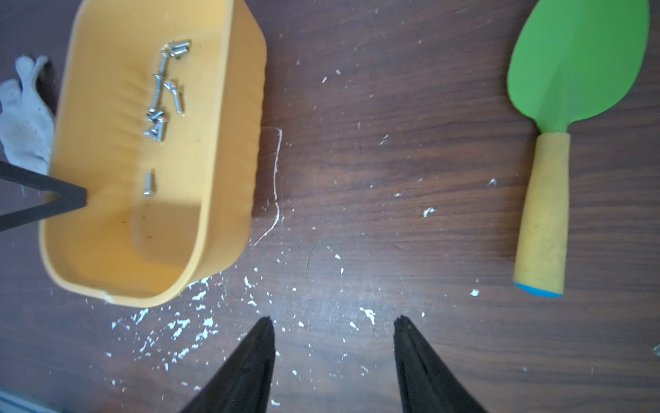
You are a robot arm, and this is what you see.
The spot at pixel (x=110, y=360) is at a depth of 35 cm.
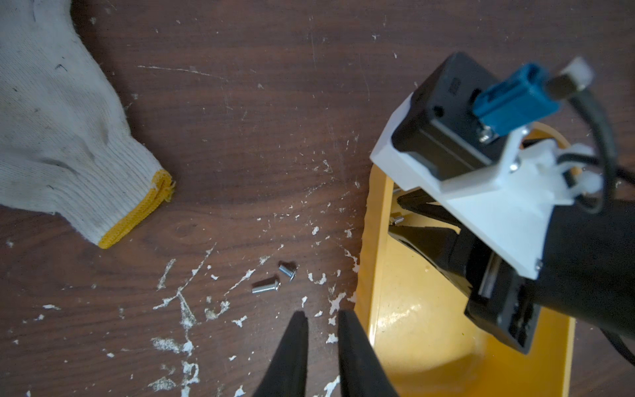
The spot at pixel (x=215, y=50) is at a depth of 19 cm.
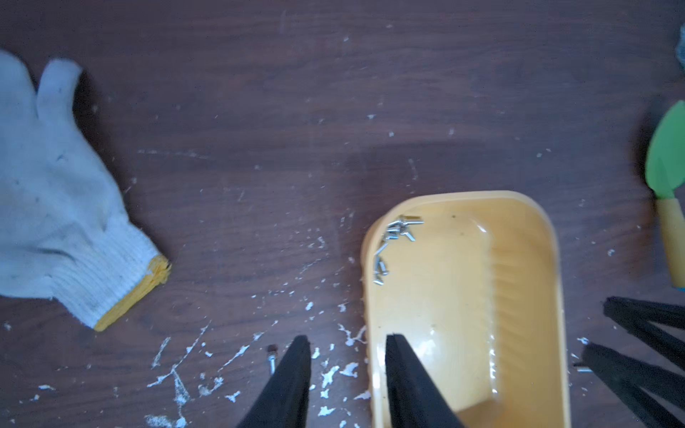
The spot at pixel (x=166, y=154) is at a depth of 21 cm.
